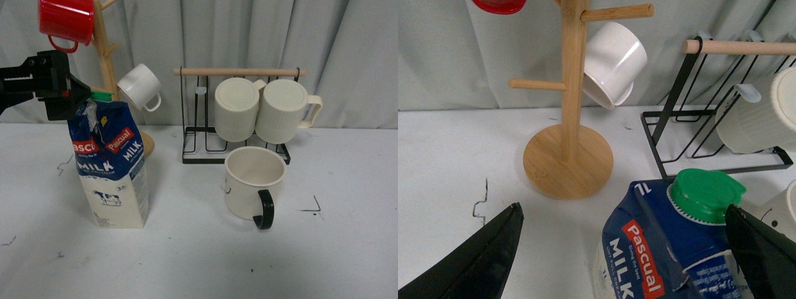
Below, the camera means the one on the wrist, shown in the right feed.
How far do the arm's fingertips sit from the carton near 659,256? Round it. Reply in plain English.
Measured from the fingertips, the carton near 659,256 is 5 cm away.
